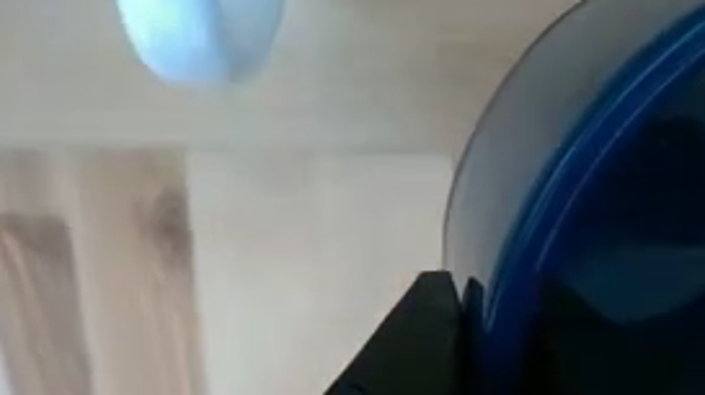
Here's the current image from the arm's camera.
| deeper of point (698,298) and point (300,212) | point (300,212) |
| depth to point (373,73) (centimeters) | 21.3 |
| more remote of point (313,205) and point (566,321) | point (313,205) |
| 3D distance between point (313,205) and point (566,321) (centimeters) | 19.2 |
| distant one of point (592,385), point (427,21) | point (427,21) |
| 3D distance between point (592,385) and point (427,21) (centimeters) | 14.7 |
